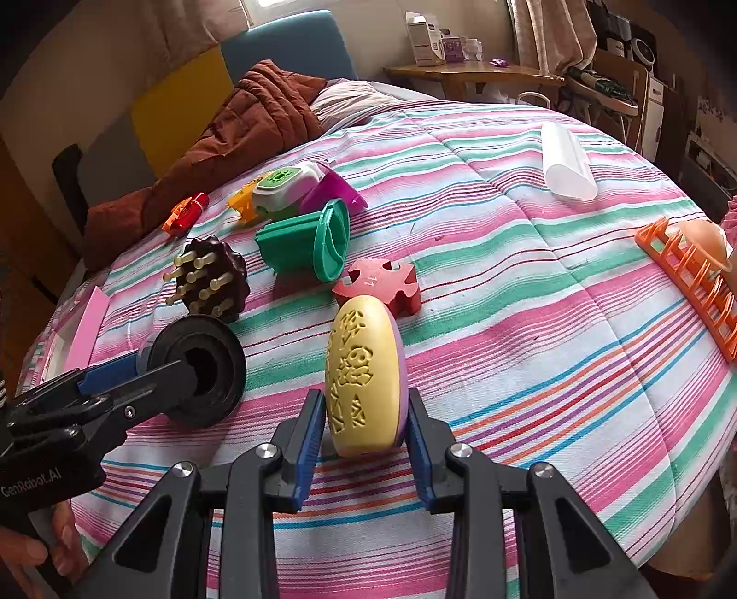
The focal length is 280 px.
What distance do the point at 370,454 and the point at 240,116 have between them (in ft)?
1.77

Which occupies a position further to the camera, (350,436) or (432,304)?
(432,304)

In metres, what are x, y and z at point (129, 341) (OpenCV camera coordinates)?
(-0.230, 0.019, 0.210)

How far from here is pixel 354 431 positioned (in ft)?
0.31

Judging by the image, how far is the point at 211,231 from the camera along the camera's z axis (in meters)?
0.28

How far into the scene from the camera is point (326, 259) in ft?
0.54

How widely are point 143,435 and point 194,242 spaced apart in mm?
142

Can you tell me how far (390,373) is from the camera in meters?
0.10

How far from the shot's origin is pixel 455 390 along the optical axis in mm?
122

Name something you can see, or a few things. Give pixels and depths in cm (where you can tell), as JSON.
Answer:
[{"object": "yellow oval case", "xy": [363, 382], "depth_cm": 10.1}, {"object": "orange rack", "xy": [691, 281]}]

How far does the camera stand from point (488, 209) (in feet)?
0.62

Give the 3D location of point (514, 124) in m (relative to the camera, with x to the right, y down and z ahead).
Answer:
(0.219, -0.282, 0.287)

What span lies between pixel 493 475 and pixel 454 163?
0.28 metres

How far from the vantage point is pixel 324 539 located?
0.09 meters

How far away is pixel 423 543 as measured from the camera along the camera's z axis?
85mm

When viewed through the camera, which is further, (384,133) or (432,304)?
(384,133)

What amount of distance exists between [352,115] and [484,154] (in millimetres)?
266

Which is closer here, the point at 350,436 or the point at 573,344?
the point at 350,436
